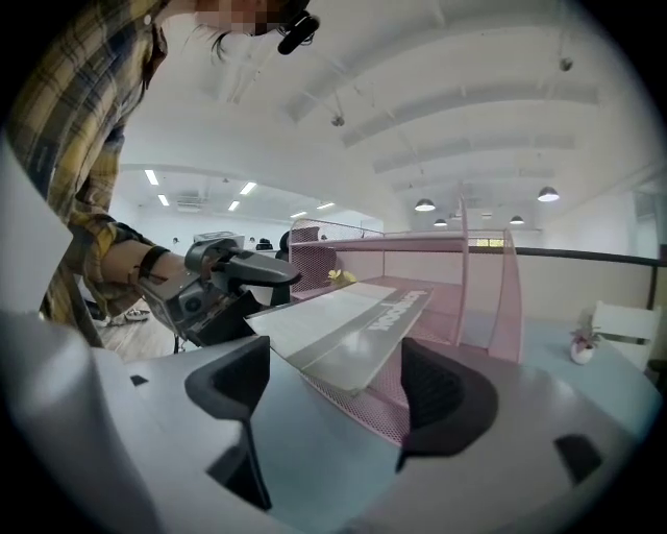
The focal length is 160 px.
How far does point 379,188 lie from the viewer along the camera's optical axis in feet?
13.892

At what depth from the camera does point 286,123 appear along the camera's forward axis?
220.7 centimetres

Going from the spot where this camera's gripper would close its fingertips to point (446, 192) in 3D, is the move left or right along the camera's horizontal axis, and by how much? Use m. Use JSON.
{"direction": "right", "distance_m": 3.325}

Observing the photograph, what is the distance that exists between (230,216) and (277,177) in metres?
3.988

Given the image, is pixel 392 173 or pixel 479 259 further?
pixel 392 173

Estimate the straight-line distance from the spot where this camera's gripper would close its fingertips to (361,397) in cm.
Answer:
18.6

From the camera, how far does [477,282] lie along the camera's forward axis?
0.469 m

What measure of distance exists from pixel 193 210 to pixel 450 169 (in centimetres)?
830.5

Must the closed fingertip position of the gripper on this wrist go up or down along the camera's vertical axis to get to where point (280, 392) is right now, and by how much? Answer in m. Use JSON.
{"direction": "down", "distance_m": 0.157}

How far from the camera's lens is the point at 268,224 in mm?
5884

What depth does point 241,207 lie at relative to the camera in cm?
508.0

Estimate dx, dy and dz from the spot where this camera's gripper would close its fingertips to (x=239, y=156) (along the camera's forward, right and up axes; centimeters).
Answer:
(192.5, -152.2, 176.8)

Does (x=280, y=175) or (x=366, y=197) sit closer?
(x=280, y=175)

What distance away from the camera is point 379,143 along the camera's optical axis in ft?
9.662

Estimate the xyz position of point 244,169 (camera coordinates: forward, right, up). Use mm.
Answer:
(2191, -1492, 1562)

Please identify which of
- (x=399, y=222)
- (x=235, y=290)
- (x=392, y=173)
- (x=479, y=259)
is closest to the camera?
(x=235, y=290)

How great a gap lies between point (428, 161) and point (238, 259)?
4.506 metres

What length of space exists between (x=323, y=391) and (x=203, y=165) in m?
2.985

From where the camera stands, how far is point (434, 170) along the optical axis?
129.73 inches

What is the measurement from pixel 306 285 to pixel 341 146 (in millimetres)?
3867

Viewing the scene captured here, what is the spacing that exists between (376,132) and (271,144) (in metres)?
2.119

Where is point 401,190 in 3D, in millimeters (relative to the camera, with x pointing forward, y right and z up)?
(4311, 2043, 2208)

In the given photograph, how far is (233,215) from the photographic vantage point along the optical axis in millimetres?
5348

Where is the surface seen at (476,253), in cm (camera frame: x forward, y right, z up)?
(47.6, 53.9, 3.5)

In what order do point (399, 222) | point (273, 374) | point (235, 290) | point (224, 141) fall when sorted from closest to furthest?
1. point (235, 290)
2. point (273, 374)
3. point (224, 141)
4. point (399, 222)

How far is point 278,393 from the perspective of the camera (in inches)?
7.99

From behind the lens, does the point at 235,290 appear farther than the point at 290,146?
No
